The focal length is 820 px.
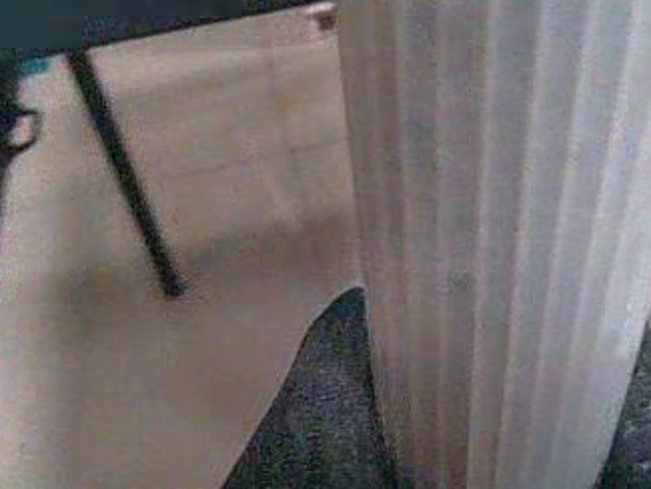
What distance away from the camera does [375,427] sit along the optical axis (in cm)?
7.1

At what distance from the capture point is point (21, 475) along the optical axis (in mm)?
905

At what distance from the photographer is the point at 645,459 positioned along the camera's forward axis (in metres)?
0.063

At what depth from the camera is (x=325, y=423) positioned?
69 mm

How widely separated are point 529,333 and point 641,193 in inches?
0.47

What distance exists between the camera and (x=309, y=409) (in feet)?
0.232

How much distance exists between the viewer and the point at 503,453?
0.061m

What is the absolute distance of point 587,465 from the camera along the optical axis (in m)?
0.064

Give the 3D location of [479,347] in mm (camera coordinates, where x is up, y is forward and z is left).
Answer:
(-7, 55, -11)

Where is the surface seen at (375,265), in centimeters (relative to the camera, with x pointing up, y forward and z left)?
(-0.2, 5.9, -0.4)

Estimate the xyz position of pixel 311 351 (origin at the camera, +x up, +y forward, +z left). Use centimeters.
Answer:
(-1.1, 8.0, 0.1)

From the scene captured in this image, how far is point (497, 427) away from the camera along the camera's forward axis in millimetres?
59

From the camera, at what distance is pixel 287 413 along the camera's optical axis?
0.236ft

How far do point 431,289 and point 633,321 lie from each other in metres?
0.015
